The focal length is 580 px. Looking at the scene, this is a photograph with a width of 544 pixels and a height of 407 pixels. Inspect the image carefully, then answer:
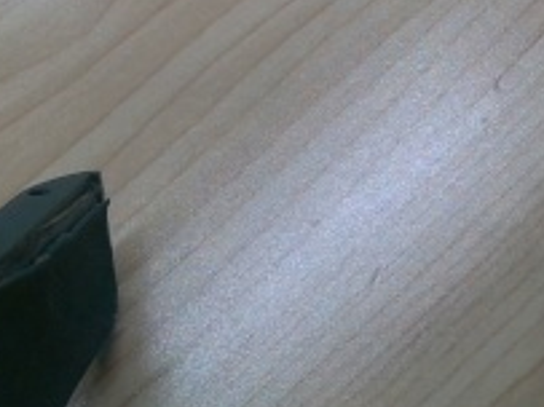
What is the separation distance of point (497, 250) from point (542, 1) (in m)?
0.064

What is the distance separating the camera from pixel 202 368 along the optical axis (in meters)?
0.098

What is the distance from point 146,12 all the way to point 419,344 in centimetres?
9.1

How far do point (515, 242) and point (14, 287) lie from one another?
0.273ft

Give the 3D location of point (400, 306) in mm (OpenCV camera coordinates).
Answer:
(23, 18, 100)

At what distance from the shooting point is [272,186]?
0.366ft

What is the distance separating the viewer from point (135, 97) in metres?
0.122

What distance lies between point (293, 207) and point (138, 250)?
0.096ft

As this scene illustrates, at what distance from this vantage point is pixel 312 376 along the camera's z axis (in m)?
0.096

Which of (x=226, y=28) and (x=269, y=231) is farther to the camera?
(x=226, y=28)

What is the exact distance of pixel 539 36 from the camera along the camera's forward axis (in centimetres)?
12.5

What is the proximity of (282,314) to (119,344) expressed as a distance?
2.8 cm

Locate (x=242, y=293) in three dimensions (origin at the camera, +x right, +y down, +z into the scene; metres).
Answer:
(-0.005, 0.016, 0.103)

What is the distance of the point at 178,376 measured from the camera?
97 millimetres

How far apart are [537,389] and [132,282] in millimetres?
72

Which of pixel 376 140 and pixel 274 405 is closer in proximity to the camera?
pixel 274 405

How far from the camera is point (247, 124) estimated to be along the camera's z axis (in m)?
0.118

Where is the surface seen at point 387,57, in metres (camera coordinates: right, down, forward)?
(0.025, -0.031, 0.124)

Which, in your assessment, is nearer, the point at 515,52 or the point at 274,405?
the point at 274,405

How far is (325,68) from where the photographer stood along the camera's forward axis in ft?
0.404

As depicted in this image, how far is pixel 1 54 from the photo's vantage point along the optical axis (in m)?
0.127
